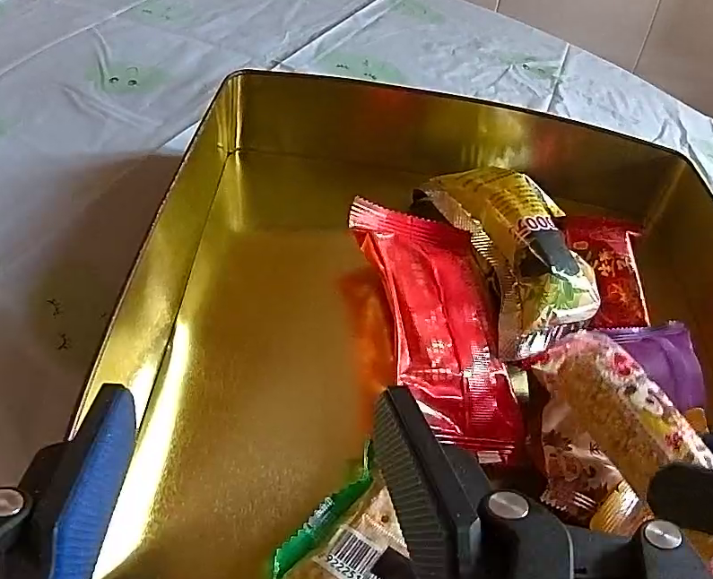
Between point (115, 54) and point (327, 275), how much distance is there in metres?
0.260

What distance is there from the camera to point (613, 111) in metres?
0.412

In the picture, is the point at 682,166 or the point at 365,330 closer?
the point at 365,330

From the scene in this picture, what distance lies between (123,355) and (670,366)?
0.702 ft

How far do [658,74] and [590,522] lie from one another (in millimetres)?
1425

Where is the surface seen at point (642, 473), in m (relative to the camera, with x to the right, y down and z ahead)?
(0.090, 0.057, 0.148)

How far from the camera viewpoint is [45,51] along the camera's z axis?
0.352 m

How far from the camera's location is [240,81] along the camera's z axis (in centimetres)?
26.8

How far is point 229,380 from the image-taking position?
0.207 metres

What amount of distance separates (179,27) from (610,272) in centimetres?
36.9

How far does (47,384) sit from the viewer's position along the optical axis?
19.0cm

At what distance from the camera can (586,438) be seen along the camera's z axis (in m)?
0.177

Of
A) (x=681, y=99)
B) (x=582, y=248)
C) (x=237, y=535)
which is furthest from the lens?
(x=681, y=99)

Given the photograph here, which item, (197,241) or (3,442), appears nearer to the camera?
(3,442)

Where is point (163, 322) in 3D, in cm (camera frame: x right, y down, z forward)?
(-7.4, 1.3, 20.5)

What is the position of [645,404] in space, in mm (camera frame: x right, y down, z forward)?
(92, 37, 154)

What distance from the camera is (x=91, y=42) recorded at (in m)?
0.368

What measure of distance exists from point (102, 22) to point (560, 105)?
0.387 m

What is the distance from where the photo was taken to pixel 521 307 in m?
0.219

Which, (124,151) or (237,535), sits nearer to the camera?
(237,535)

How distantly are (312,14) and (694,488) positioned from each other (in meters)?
0.452

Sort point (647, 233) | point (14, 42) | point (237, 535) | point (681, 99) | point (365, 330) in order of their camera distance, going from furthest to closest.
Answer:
point (681, 99) > point (14, 42) > point (647, 233) > point (365, 330) > point (237, 535)

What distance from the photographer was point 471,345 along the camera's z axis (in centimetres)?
21.0
